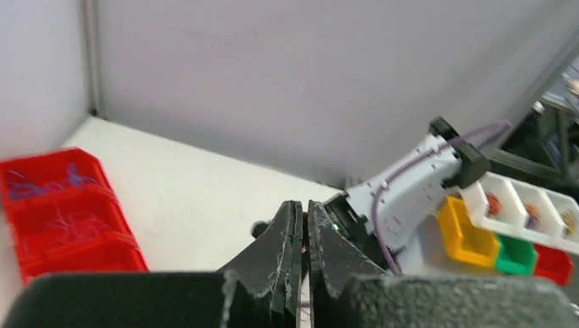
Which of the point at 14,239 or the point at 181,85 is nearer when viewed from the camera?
the point at 14,239

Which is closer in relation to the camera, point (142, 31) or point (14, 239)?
point (14, 239)

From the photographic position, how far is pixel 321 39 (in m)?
0.801

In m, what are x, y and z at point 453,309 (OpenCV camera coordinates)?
(0.014, 0.012, 0.031)

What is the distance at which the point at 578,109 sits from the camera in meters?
2.113

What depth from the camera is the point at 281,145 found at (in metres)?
1.007

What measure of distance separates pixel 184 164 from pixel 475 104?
0.730m

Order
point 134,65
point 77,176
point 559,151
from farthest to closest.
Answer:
point 559,151, point 134,65, point 77,176

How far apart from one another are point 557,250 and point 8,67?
1.378m

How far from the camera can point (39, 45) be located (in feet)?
2.372

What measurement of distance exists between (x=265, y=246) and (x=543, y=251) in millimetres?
1190

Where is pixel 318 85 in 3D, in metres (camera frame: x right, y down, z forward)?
(0.071, -0.188, 0.878)

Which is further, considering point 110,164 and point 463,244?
point 463,244

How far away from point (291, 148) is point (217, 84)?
0.850 ft

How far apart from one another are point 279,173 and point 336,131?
0.193m

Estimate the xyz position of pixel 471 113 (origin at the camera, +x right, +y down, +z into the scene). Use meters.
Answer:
(0.449, -0.125, 0.876)

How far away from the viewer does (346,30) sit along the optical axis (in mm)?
782

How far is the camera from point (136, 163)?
0.890 meters

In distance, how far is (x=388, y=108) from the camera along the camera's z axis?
0.895 m

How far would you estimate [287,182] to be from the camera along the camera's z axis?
98.6 centimetres

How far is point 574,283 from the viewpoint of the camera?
216.1 centimetres

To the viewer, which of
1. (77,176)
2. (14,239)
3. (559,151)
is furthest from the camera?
(559,151)

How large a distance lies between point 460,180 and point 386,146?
0.431 m
